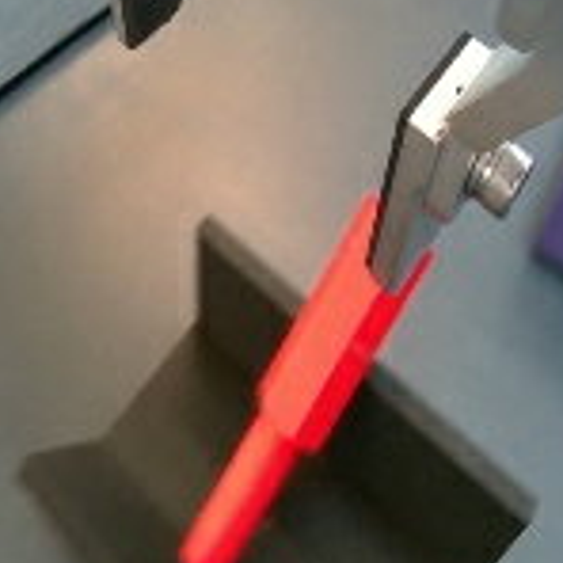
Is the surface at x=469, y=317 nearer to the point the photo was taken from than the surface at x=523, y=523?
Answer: no
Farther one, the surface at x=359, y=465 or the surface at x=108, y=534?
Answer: the surface at x=359, y=465
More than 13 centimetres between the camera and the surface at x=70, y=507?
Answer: yes
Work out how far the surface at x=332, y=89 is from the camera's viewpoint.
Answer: 32.1 centimetres
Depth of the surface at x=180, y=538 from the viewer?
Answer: 19.2 centimetres
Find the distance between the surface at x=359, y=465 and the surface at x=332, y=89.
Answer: 17.1 centimetres
